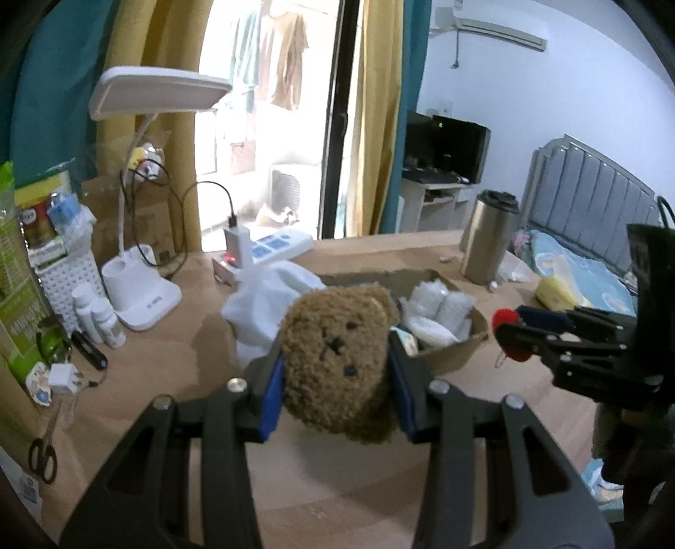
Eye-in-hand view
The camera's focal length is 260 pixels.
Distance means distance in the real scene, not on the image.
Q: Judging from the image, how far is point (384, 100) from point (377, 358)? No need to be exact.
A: About 105 centimeters
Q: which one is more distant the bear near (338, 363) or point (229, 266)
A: Point (229, 266)
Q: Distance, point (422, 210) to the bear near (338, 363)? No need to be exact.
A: About 149 centimeters
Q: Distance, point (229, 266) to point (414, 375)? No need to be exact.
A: About 35 centimeters
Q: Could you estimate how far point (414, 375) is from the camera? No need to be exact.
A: About 8 centimeters
